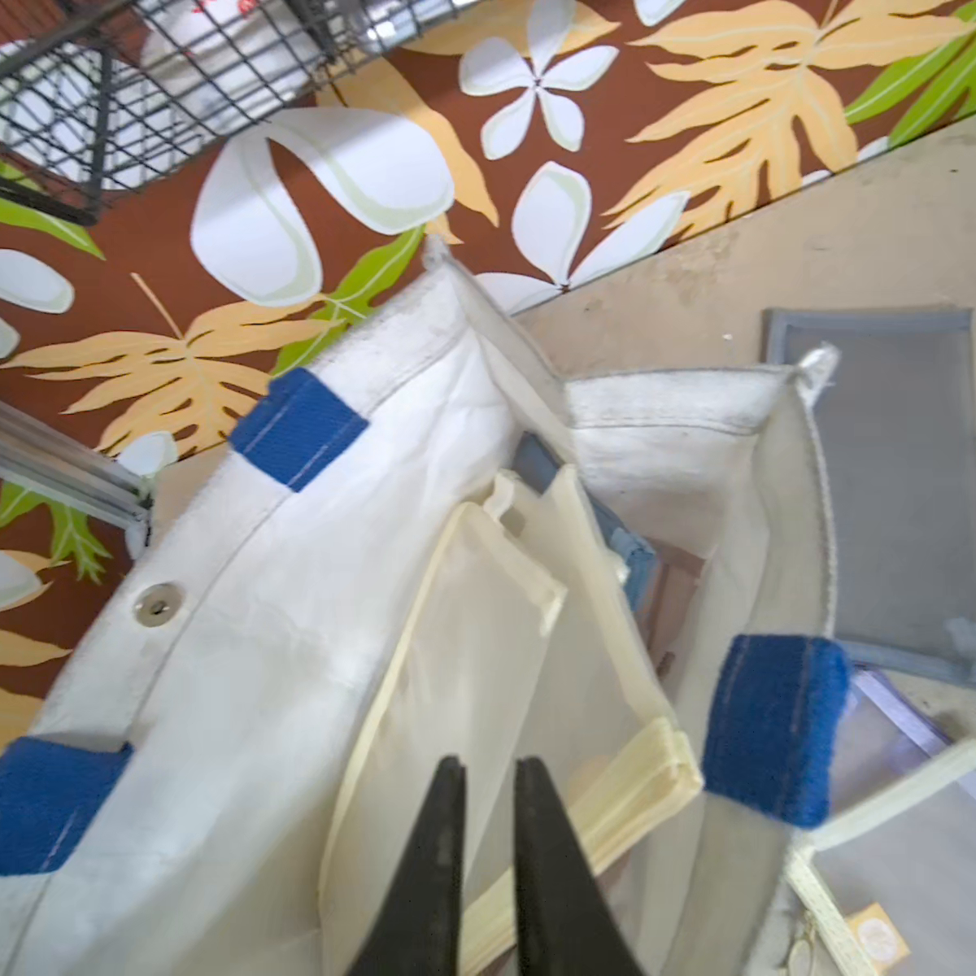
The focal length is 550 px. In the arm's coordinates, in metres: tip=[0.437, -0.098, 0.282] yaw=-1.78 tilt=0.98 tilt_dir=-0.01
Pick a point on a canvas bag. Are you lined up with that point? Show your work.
Canvas bag: pixel (238, 693)
Going straight down, the gripper lands at: (619, 789)
Error right in the image ~ -0.139 m
Error up in the image ~ 0.035 m
Image right, in the arm's axes = (cos(yaw), sin(yaw)) = (cos(-1.78), sin(-1.78)) = (-0.208, -0.978)
Image up, in the arm's axes = (-sin(yaw), cos(yaw)) = (0.978, -0.208)
Move = error right * image right + error up * image up = -0.139 * (-0.208, -0.978) + 0.035 * (0.978, -0.208) = (0.063, 0.129) m
New position = tip + move = (0.437, -0.098) + (0.063, 0.129) = (0.500, 0.031) m
Length of the move = sqrt(0.063**2 + 0.129**2) = 0.144 m
Lined up (within 0.02 m)? 0.144 >= 0.02, so no
